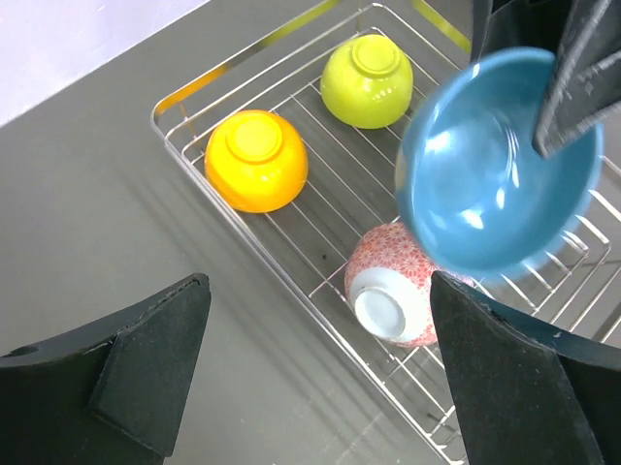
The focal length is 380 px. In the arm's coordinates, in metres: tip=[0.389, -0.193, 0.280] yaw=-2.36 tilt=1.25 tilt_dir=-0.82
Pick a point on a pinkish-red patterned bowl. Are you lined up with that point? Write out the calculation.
Pinkish-red patterned bowl: at (398, 295)
Where the gripper would land if lowered vertically: (300, 342)
Gap right in the picture ≈ 0.073 m
Gap up in the picture ≈ 0.026 m
Picture right, in the arm's axes = (cos(yaw), sin(yaw)) = (cos(-2.36), sin(-2.36)) = (-0.710, -0.704)
Picture up, in the arm's axes = (-sin(yaw), cos(yaw)) = (0.704, -0.710)
Move = gap right · picture right + gap up · picture up = 0.073 · (-0.710, -0.704) + 0.026 · (0.704, -0.710) = (-0.034, -0.070) m
Goal = tip + move = (0.389, -0.193) + (-0.034, -0.070) = (0.355, -0.263) m
Distance to move = √((-0.034)² + (-0.070)²) = 0.078 m
Lined up (within 0.02 m)? 0.078 ≥ 0.02, so no
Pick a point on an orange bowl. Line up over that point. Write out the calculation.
Orange bowl: at (257, 160)
Where the gripper would land if lowered vertically: (300, 342)
Gap right in the picture ≈ -0.045 m
Gap up in the picture ≈ 0.158 m
Picture right, in the arm's axes = (cos(yaw), sin(yaw)) = (cos(-2.36), sin(-2.36)) = (-0.710, -0.704)
Picture up, in the arm's axes = (-sin(yaw), cos(yaw)) = (0.704, -0.710)
Move = gap right · picture right + gap up · picture up = -0.045 · (-0.710, -0.704) + 0.158 · (0.704, -0.710) = (0.143, -0.081) m
Goal = tip + move = (0.389, -0.193) + (0.143, -0.081) = (0.532, -0.274) m
Distance to move = √(0.143² + (-0.081)²) = 0.164 m
Already lined up (within 0.02 m)? 0.164 ≥ 0.02, so no
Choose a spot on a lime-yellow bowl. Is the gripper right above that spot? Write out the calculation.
Lime-yellow bowl: at (366, 79)
Where the gripper would land if lowered vertically: (300, 342)
Gap right in the picture ≈ 0.065 m
Gap up in the picture ≈ 0.270 m
Picture right, in the arm's axes = (cos(yaw), sin(yaw)) = (cos(-2.36), sin(-2.36)) = (-0.710, -0.704)
Picture up, in the arm's axes = (-sin(yaw), cos(yaw)) = (0.704, -0.710)
Move = gap right · picture right + gap up · picture up = 0.065 · (-0.710, -0.704) + 0.270 · (0.704, -0.710) = (0.144, -0.237) m
Goal = tip + move = (0.389, -0.193) + (0.144, -0.237) = (0.533, -0.430) m
Distance to move = √(0.144² + (-0.237)²) = 0.277 m
Lined up (within 0.02 m)? 0.277 ≥ 0.02, so no
